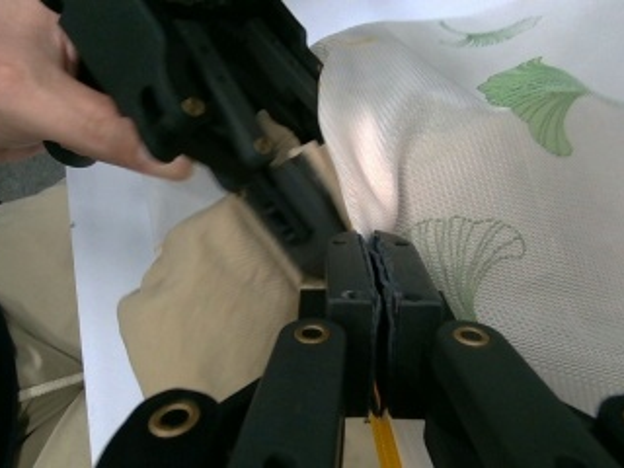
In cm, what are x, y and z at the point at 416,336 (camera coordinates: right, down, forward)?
(1.9, 1.9, 7.6)

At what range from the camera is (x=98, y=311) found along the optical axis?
0.244m

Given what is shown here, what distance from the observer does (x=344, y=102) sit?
0.165 meters

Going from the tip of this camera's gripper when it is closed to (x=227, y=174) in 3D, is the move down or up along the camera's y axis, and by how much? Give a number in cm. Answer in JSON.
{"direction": "up", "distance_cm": 2.7}

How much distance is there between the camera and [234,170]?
0.133 metres

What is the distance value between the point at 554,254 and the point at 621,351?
0.044 meters

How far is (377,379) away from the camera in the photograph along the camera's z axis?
8.3 centimetres

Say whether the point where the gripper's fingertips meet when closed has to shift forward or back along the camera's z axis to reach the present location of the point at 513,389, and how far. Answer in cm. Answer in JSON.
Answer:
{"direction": "back", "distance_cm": 5.5}

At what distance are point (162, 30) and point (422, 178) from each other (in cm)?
10.2

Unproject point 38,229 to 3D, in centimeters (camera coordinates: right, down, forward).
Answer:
(-24.3, -0.4, 38.0)

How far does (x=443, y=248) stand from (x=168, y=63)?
0.114 meters

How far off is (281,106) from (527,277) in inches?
4.72

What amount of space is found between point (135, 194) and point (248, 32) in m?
0.152

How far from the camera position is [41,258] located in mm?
372

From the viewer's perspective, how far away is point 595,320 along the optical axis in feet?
0.539

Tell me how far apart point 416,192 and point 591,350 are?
9.1cm

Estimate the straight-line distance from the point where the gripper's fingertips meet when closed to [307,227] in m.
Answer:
0.028

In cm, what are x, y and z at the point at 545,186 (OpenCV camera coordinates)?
(10.1, -2.1, 18.1)

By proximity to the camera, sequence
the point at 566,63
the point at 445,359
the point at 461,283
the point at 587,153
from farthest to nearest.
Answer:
the point at 566,63 → the point at 587,153 → the point at 461,283 → the point at 445,359

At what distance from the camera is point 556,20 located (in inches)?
9.93

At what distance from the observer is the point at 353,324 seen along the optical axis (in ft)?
0.253

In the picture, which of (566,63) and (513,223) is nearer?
(513,223)

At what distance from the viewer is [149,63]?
0.116 metres

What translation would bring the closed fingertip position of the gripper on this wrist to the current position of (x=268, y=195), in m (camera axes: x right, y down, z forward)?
(-0.026, -0.021, 0.024)

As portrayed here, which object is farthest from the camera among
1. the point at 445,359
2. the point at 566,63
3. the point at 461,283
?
the point at 566,63

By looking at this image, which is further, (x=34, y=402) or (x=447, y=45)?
(x=34, y=402)

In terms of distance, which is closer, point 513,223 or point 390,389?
point 390,389
